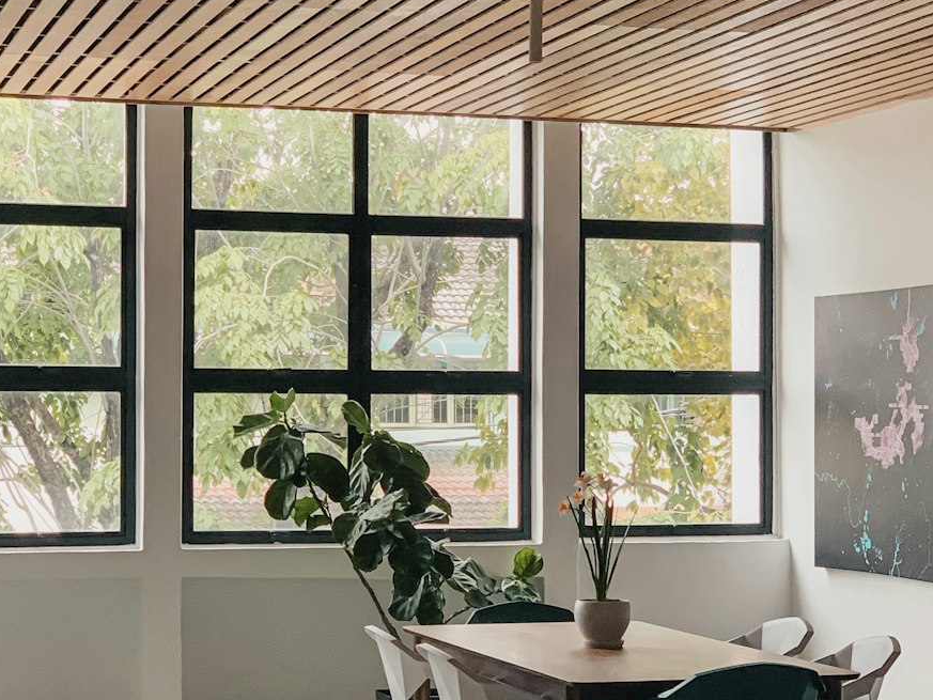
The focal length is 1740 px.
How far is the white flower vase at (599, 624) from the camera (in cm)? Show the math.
Edges: (574, 620), (630, 620)
True size ≈ 20.5 cm
Size in pixels = 630 - 574 = 56 px
Depth = focal length × true size / size in pixels = 1740 × 20.5 / 56 = 637.0 cm
